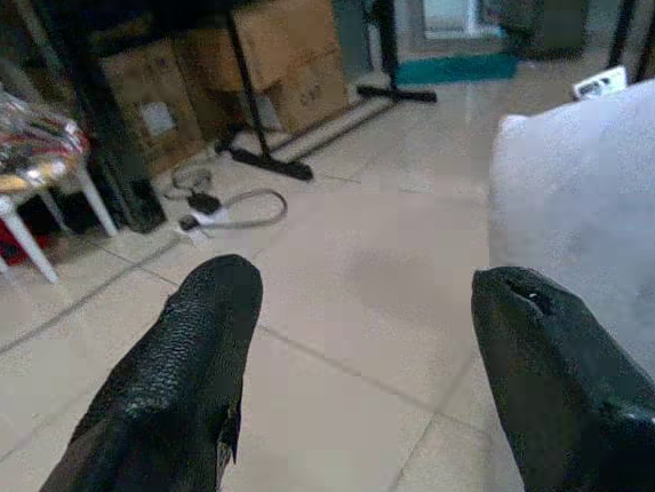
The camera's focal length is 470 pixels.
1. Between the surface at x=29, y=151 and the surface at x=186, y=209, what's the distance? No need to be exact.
About 0.41 metres.
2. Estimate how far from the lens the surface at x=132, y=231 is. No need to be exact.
About 1.28 metres.
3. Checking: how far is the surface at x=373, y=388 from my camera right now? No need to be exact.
About 0.77 metres.
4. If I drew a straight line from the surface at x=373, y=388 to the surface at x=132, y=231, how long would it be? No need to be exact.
About 0.84 metres.
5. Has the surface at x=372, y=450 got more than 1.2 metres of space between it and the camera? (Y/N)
N.
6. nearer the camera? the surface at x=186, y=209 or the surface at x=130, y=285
The surface at x=130, y=285.
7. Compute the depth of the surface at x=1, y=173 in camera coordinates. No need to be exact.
About 1.01 metres.
